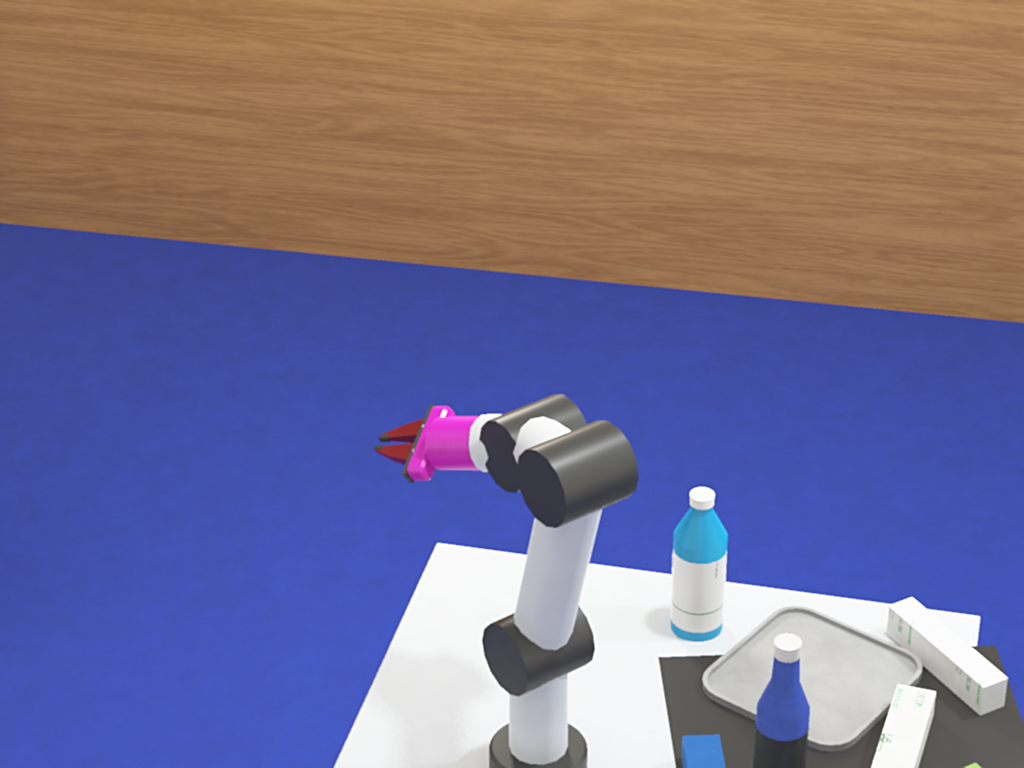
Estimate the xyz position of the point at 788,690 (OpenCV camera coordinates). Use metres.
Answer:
(0.307, 0.341, 2.640)

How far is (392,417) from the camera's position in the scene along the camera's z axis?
4906mm

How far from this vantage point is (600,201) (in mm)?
5289

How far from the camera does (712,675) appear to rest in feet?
9.643

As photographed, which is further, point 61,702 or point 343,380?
point 343,380

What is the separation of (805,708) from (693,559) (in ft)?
1.094

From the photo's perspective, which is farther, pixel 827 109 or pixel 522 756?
pixel 827 109

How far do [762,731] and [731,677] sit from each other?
26.8cm

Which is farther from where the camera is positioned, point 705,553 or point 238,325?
point 238,325

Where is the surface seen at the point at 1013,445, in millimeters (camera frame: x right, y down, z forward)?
(1014, 124, 4802)

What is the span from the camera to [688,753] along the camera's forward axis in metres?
2.767

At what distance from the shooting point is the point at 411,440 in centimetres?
285.1

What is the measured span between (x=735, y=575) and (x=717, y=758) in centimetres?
168.0

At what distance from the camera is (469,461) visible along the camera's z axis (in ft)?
9.064

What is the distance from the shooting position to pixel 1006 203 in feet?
16.686

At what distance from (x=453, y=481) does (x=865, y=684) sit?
6.140ft

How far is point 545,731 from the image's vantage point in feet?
8.947
